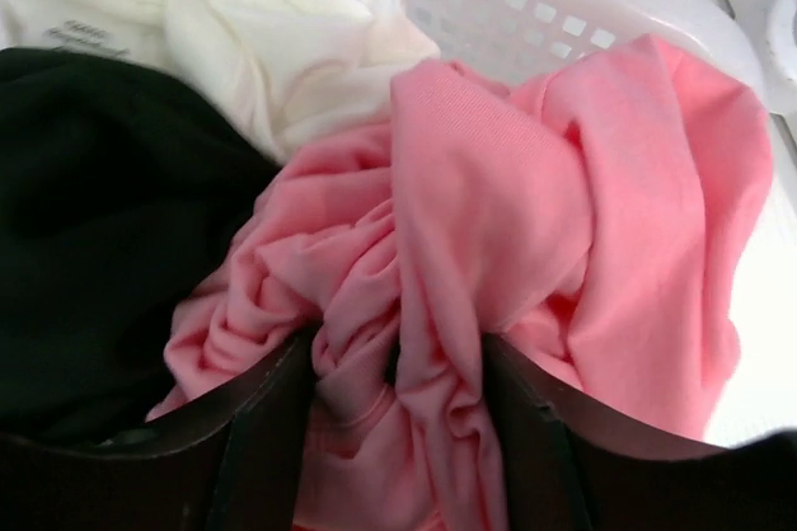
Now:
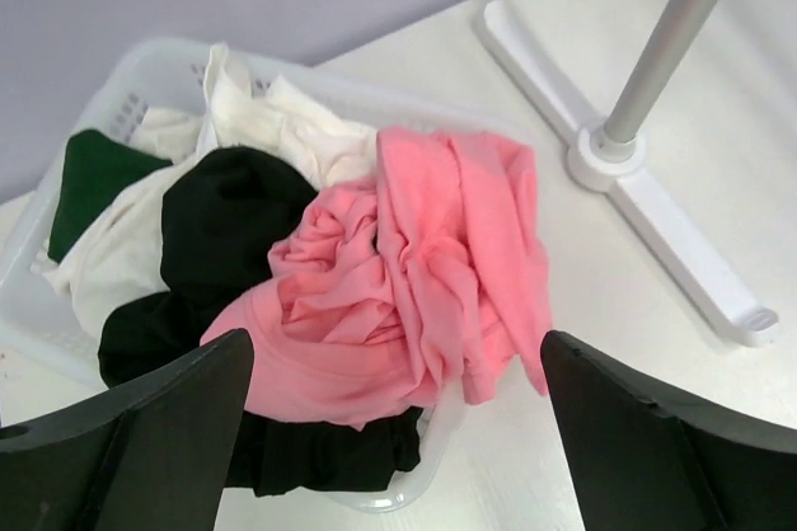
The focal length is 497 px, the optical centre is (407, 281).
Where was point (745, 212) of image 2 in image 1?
out of view
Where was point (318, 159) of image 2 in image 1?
[265, 70]
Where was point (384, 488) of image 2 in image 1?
out of view
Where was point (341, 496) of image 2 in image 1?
out of view
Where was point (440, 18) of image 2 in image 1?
out of view
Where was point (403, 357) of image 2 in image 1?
out of view
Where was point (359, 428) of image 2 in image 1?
out of view
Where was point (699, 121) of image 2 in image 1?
out of view
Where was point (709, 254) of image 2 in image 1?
out of view
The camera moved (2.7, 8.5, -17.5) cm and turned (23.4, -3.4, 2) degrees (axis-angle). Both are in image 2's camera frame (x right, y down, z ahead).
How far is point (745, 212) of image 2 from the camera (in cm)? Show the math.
In image 1: out of view, so can't triangulate
Depth ≈ 39.8 cm
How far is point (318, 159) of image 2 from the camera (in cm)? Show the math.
In image 1: (265, 70)
Lens distortion: small
Without the rotation = (265, 70) rotated by (-23.4, 3.4, -2) degrees = (303, 290)
Disparity in y = 290 - 159 = 131 px
Pixels from centre = 290 - 281 = 9 px
Depth = (focal length × move down - pixels from centre × move ahead) / disparity = (497 × 8.5 - 9 × (-17.5)) / 131 = (4224.5 - (-157.5)) / 131 = 4382 / 131 = 33.5 cm
